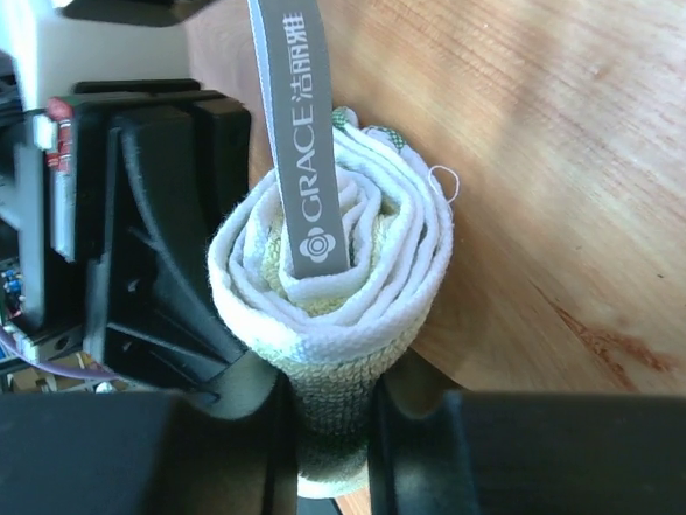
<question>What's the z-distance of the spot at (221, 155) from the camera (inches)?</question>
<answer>5.9</answer>
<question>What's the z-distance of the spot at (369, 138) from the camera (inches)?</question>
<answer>5.0</answer>
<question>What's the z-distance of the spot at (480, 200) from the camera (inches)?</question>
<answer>4.4</answer>
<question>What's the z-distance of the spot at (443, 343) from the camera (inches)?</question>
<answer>5.4</answer>
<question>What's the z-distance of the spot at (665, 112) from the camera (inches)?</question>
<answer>2.9</answer>
